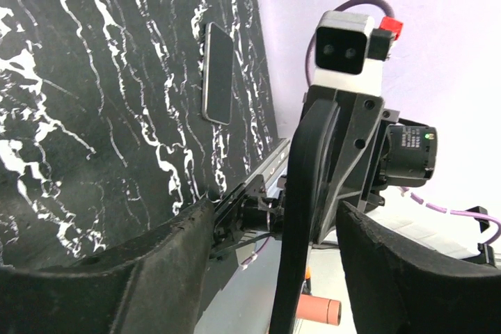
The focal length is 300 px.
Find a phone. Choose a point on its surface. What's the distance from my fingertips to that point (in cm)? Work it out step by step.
Where the fingertips would meet: at (273, 205), depth ≈ 14.9 cm
Phone: at (219, 46), depth ≈ 47.4 cm
Ahead = object depth − fingertip depth = 47.4 − 14.9 = 32.5 cm
Right of the fingertips ≈ -9.1 cm
Down from the fingertips ≈ -21.2 cm
Total distance = √(ahead² + right² + down²) = √(32.5² + (-9.1)² + (-21.2)²) = 39.9 cm
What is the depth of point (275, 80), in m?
0.708
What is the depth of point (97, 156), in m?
0.286
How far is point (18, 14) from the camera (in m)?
0.223
